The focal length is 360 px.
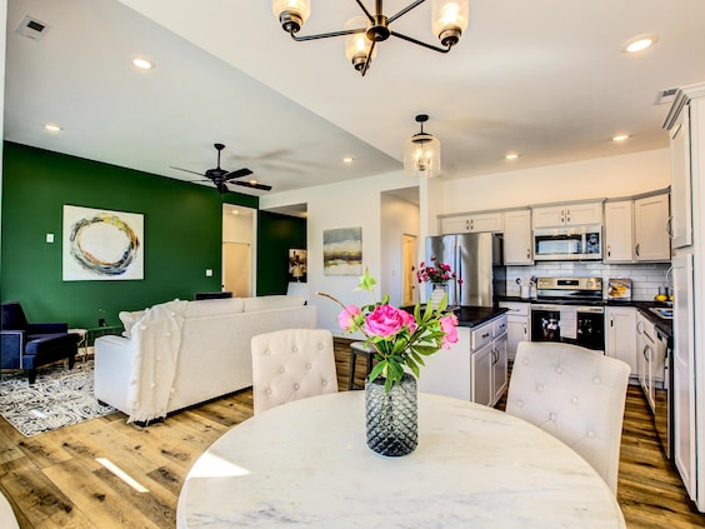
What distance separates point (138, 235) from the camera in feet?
19.3

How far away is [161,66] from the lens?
2864mm

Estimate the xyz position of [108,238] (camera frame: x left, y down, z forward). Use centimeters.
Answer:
(378, -41, 551)

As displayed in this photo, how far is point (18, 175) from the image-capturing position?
15.4 feet

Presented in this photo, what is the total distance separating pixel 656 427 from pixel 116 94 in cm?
546

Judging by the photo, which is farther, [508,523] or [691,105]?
[691,105]

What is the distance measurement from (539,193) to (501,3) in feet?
11.9

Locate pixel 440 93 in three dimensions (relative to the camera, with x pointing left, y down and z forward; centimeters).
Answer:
(-71, -137, 286)

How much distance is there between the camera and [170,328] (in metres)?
3.01

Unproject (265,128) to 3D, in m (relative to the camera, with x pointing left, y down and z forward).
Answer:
(1.01, -1.59, 4.16)

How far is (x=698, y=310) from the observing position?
1.77 m

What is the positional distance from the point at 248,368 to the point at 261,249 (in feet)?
14.7

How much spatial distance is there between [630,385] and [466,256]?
7.42 feet

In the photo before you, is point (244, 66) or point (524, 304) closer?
point (244, 66)

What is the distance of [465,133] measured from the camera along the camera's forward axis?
3.75m

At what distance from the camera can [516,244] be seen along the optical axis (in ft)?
16.1

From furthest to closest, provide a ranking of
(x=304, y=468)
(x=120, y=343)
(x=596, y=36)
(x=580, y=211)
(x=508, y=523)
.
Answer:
(x=580, y=211), (x=120, y=343), (x=596, y=36), (x=304, y=468), (x=508, y=523)

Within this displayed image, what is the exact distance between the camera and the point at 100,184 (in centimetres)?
547

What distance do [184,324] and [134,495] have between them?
4.55 ft

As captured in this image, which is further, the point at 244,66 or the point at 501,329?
the point at 501,329

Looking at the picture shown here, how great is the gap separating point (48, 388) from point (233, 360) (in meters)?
2.04

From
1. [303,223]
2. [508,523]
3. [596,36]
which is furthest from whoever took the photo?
[303,223]

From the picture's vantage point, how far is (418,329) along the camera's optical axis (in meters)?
1.07
